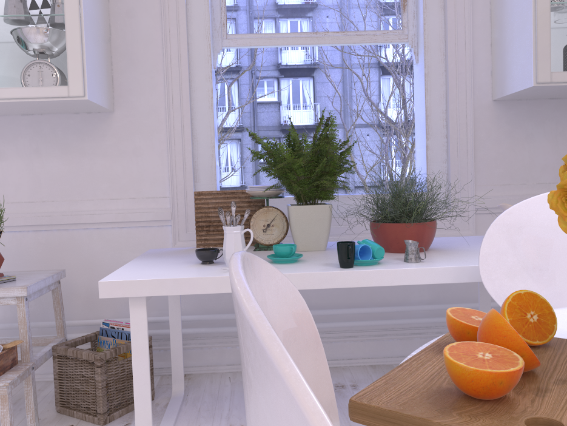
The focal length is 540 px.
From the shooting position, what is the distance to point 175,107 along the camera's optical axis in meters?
2.51

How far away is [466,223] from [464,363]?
2.17 metres

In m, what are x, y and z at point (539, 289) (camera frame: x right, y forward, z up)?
(0.65, 1.37, -0.19)

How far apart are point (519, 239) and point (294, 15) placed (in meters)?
1.74

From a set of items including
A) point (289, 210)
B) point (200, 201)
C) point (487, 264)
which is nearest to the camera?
point (487, 264)

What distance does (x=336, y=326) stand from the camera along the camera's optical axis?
2.54 metres

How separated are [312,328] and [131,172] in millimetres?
2146

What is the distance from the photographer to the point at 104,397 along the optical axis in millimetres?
2008

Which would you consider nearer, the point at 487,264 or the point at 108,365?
the point at 487,264

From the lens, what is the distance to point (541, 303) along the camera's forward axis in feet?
2.45

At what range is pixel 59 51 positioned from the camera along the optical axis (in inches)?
82.4

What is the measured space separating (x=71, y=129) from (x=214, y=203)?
2.71ft

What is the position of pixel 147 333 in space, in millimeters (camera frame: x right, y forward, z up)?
(-403, 1590, -356)

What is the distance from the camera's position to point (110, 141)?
2.51m

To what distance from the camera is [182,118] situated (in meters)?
2.52

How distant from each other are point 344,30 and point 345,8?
10 centimetres

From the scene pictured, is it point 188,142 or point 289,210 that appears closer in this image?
point 289,210

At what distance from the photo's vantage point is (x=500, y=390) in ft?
1.78

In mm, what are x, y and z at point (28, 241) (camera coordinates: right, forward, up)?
(-1200, 2521, -135)

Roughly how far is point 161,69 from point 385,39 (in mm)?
1107

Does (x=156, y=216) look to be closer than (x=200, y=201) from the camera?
No

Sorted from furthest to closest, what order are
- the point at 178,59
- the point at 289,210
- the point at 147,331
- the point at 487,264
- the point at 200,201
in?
the point at 178,59, the point at 200,201, the point at 289,210, the point at 147,331, the point at 487,264

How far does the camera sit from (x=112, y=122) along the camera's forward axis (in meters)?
2.51
